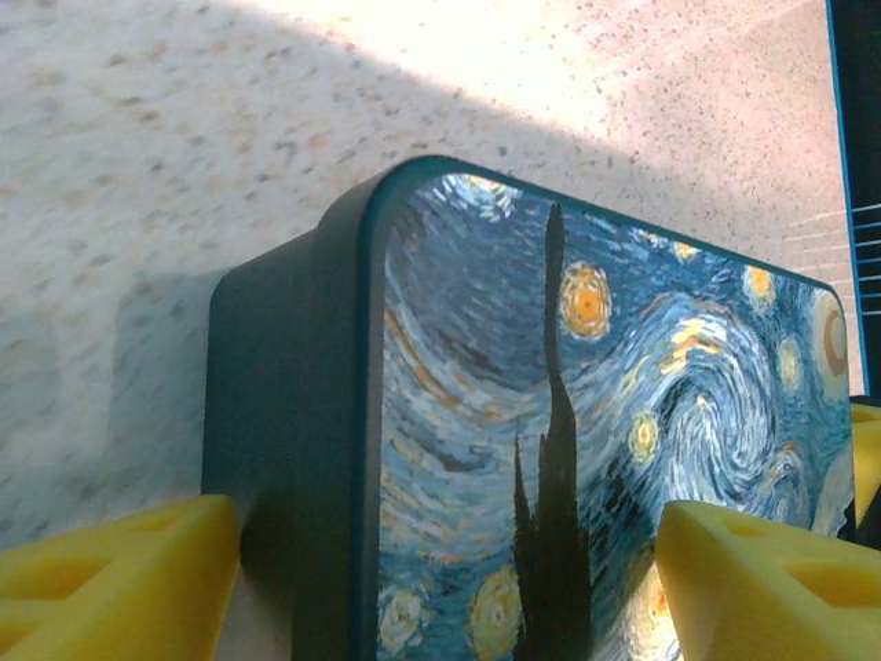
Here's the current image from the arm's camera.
**Is the tin near (551, 415) to your left, gripper-wise?**
Nope.

**Say the depth of the tin near (551, 415). I need it in millimetres.**
77

